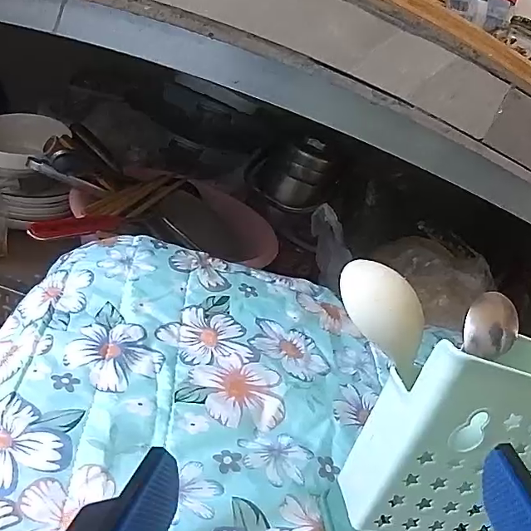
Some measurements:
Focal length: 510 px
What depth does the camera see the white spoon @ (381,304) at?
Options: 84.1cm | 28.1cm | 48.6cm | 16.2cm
28.1cm
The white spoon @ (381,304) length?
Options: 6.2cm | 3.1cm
6.2cm
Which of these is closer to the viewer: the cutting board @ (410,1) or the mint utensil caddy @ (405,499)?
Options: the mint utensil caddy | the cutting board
the mint utensil caddy
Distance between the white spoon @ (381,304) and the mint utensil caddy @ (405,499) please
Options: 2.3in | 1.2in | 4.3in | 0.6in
4.3in
